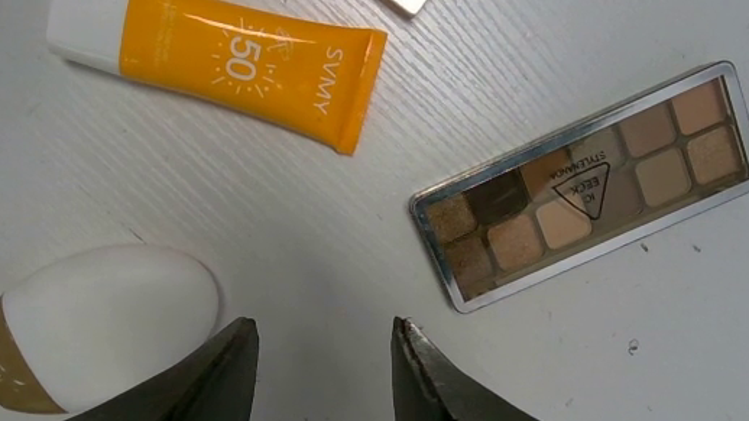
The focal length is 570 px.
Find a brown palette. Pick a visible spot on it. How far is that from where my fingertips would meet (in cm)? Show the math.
Where the fingertips would meet: at (323, 332), depth ~ 14.9 cm
Brown palette: at (654, 159), depth ~ 21.9 cm
Ahead = object depth - fingertip depth = 21.9 - 14.9 = 7.0 cm
Right of the fingertips ~ 12.6 cm
Down from the fingertips ~ -5.9 cm
Total distance = sqrt(ahead**2 + right**2 + down**2) = sqrt(7.0**2 + 12.6**2 + (-5.9)**2) = 15.6 cm
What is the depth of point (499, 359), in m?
0.244
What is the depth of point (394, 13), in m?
0.210
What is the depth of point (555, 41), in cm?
21.3
